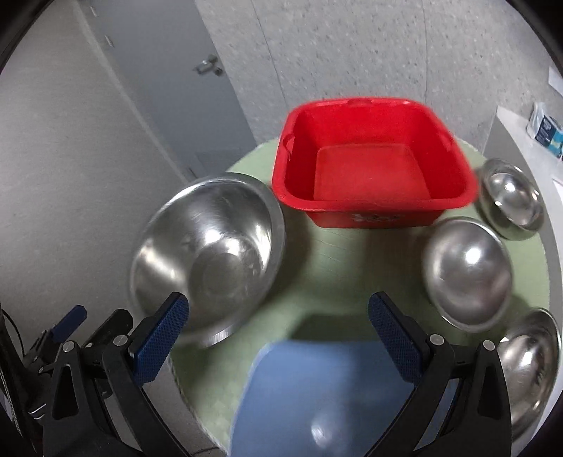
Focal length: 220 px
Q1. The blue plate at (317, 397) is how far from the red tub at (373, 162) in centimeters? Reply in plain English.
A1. Taking depth into account, the red tub at (373, 162) and the blue plate at (317, 397) are 31.2cm apart.

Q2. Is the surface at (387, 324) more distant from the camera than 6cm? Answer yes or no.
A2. yes

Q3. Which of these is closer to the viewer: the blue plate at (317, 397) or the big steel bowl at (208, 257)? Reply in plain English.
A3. Between the blue plate at (317, 397) and the big steel bowl at (208, 257), the one more in the foreground is the blue plate.

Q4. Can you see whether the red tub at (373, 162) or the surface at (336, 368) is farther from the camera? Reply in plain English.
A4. Of the red tub at (373, 162) and the surface at (336, 368), the one sitting further away is the red tub at (373, 162).

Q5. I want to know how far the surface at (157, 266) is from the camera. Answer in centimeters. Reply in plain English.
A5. The z-distance from the camera to the surface at (157, 266) is 25.4cm.

